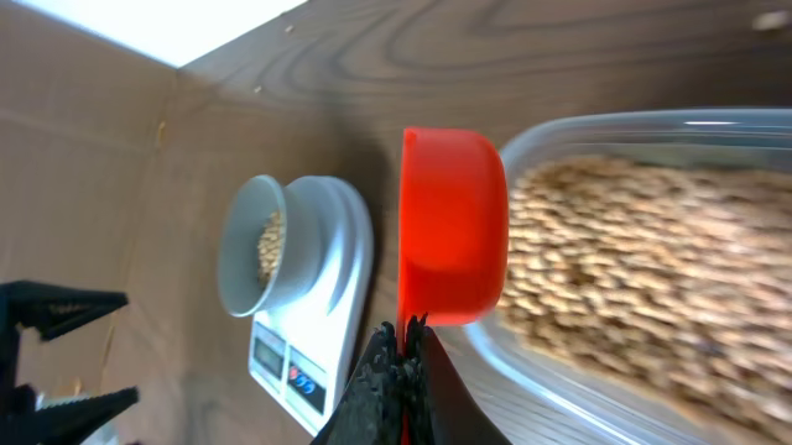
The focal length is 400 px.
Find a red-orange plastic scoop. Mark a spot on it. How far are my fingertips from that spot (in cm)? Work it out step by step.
Where the fingertips would meet: at (391, 367), depth ≈ 9.5 cm
Red-orange plastic scoop: at (454, 199), depth ≈ 10.5 cm
Ahead = object depth - fingertip depth = 10.5 - 9.5 = 1.0 cm
Right of the fingertips ≈ 1.7 cm
Down from the fingertips ≈ -4.0 cm
Straight-line distance = √(ahead² + right² + down²) = √(1.0² + 1.7² + (-4.0)²) = 4.5 cm
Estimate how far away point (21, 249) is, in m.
0.829
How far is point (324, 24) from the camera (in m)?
0.487
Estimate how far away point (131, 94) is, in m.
0.922
